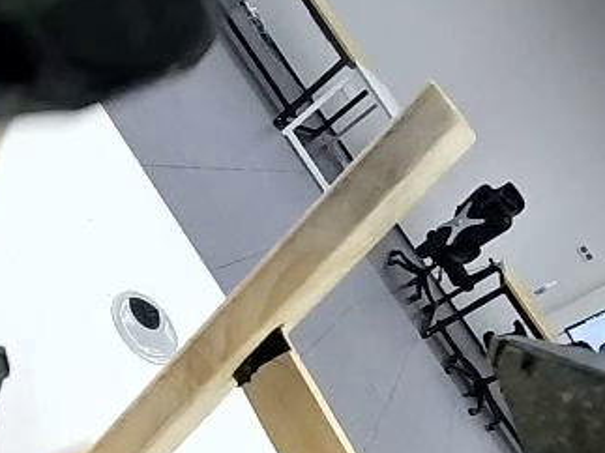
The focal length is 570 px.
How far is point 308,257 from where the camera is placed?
191 millimetres

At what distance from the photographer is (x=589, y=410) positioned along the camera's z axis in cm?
7.2

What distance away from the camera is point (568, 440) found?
7.6 centimetres

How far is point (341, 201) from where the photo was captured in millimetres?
190

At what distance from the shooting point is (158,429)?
0.663 feet

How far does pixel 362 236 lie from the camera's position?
0.637 feet

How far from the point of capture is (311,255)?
0.191m

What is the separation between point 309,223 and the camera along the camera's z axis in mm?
192

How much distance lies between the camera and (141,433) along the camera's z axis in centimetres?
20.4
